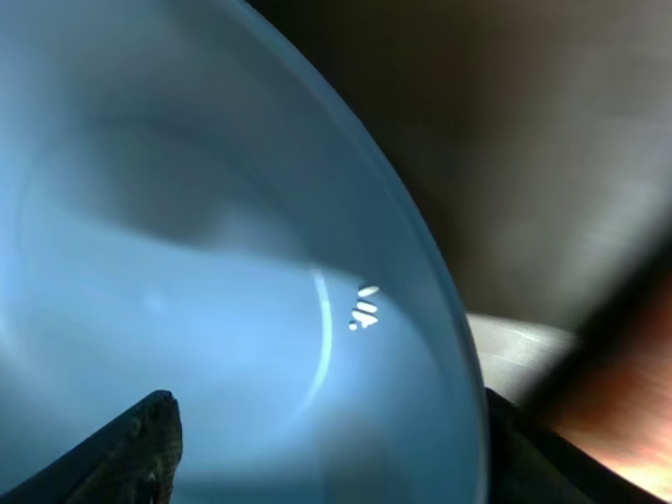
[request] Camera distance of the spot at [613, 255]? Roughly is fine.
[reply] 10 cm, roughly.
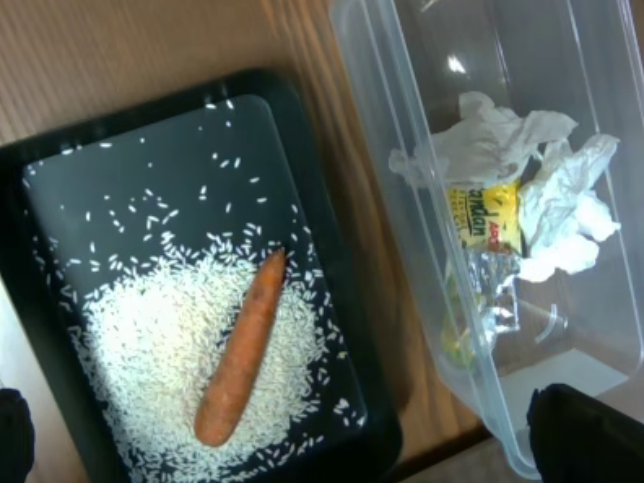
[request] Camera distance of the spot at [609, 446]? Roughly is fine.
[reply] 8 cm, roughly.
